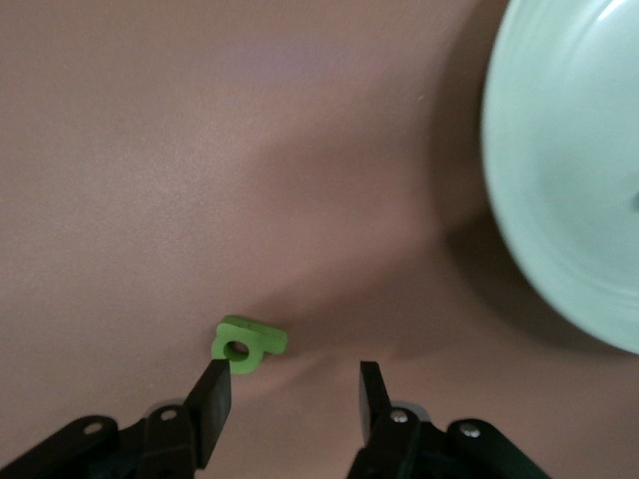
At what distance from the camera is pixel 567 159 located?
0.523 ft

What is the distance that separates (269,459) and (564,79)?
22.1cm

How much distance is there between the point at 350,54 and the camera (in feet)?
0.513

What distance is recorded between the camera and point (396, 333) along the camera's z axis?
0.182 metres

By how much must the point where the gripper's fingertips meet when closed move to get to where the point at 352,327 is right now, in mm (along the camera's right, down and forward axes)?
(25, -19, 18)

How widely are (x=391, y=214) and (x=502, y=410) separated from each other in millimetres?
115

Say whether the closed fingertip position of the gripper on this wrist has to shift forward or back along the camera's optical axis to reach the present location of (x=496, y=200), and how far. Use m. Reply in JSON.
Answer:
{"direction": "back", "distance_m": 0.024}

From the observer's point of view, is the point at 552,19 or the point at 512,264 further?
the point at 512,264

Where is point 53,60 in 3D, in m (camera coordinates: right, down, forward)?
(-0.110, -0.074, 0.157)

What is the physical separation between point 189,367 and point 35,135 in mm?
124

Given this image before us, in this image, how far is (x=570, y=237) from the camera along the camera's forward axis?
165 mm

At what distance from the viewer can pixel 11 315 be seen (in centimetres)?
18.1

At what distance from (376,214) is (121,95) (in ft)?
0.390

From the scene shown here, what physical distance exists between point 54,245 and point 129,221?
0.037 meters

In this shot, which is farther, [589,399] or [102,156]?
[589,399]

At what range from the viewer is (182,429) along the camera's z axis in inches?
4.29

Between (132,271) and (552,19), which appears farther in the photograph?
(132,271)

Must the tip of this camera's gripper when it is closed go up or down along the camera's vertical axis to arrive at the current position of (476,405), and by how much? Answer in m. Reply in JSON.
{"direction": "down", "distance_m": 0.022}

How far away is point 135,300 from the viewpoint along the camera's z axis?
0.587 feet

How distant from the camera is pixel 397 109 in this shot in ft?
0.527

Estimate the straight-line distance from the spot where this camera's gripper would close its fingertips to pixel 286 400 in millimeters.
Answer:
33

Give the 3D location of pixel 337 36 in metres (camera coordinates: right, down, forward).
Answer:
(0.006, -0.083, 0.155)

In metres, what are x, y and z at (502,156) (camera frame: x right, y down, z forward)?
(0.067, -0.031, 0.142)

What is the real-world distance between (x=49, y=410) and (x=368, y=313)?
0.167 m

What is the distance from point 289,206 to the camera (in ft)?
0.557
